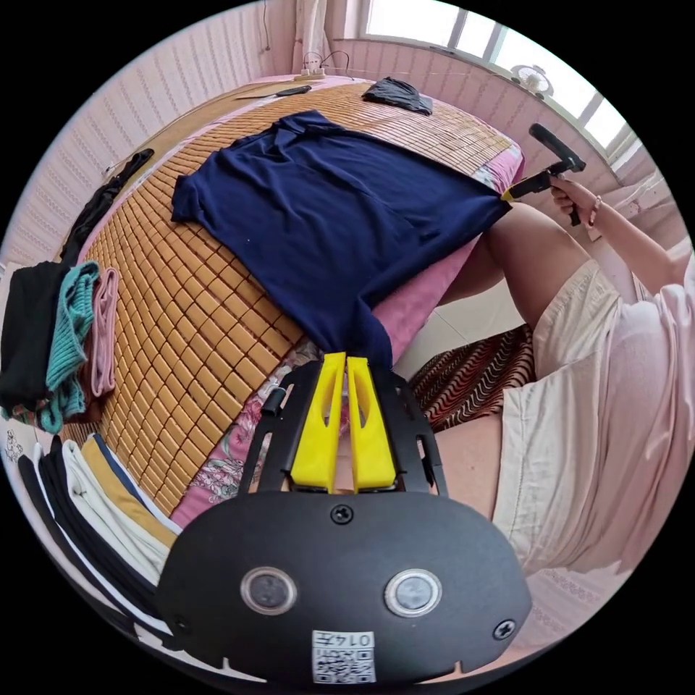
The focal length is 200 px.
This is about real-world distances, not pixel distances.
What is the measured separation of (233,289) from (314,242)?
0.454ft

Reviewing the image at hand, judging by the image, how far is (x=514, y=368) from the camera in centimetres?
30.1

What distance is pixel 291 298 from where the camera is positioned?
0.868ft

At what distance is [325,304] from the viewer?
26.7 centimetres

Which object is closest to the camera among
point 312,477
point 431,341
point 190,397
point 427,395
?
point 312,477

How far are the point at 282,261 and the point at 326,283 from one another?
75 mm

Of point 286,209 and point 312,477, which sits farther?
point 286,209

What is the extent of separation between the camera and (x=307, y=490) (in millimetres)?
59

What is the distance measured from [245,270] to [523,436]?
1.492ft

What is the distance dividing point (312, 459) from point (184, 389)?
29.1 cm

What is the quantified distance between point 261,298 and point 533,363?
0.47 meters

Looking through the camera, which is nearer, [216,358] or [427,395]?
[216,358]

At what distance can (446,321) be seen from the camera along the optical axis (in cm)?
90.1

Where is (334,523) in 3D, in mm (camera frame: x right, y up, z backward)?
(-4, -45, -43)

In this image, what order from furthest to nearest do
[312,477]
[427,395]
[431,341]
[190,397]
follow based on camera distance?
1. [431,341]
2. [427,395]
3. [190,397]
4. [312,477]

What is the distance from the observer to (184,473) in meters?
0.22

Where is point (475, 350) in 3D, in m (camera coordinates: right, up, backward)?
(0.341, 0.012, -0.498)

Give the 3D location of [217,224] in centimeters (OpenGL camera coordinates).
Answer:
(-23.5, 23.1, -26.8)

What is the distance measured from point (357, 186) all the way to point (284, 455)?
0.40 meters

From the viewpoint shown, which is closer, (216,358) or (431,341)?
(216,358)

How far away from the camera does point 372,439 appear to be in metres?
0.07

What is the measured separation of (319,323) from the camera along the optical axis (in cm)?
26.2

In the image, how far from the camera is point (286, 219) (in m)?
0.27
